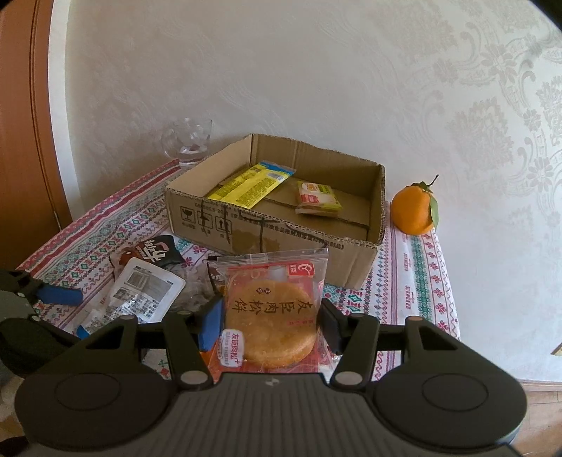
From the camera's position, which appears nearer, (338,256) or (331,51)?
(338,256)

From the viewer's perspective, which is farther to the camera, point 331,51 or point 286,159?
point 286,159

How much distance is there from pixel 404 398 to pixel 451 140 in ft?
1.59

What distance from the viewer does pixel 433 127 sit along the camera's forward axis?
1.198ft

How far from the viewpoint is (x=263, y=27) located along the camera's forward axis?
0.36m

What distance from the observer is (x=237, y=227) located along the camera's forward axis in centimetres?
27.8

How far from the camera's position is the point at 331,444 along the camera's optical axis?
0.04 metres

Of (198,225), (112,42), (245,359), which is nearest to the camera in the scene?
(245,359)

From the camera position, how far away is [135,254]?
0.892 feet

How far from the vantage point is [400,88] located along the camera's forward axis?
0.35m

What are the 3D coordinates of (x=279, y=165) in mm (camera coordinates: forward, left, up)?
(460, -15, 136)

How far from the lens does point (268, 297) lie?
0.442 feet

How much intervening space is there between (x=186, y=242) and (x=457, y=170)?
478 mm

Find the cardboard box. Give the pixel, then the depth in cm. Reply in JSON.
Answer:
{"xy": [197, 218], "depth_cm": 29.3}

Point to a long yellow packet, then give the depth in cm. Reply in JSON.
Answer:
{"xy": [249, 186], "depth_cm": 39.0}

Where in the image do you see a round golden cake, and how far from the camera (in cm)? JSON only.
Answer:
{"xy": [270, 313], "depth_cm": 13.0}

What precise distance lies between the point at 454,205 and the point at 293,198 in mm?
326

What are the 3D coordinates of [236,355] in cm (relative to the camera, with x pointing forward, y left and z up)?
(11.7, 1.7, -5.5)

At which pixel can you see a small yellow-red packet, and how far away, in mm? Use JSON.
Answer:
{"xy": [318, 199], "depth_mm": 363}

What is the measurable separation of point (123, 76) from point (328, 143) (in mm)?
553

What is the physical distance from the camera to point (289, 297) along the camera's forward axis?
134 mm
